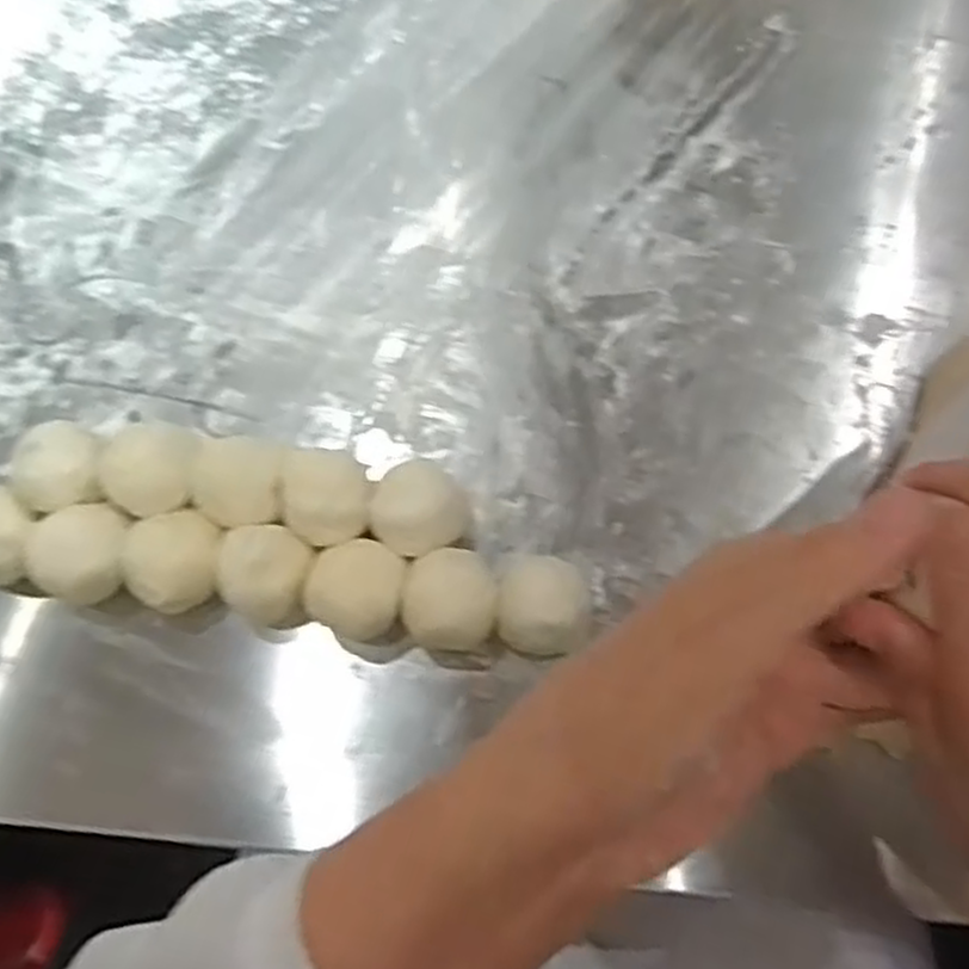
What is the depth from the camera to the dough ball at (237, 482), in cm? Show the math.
Edge pixels: (191, 483), (280, 483)
Actual size parallel to the image plane ≈ 4.2 cm
Size in pixels = 280 − 191 = 89 px
Focal length ≈ 900 px
Depth = focal length × actual size / size in pixels = 900 × 4.2 / 89 = 42.5 cm
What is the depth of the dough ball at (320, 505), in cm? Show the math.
Edge pixels: (321, 448), (321, 548)
Actual size parallel to the image plane ≈ 4.7 cm
Size in pixels = 548 − 448 = 100 px
Depth = focal length × actual size / size in pixels = 900 × 4.7 / 100 = 42.3 cm
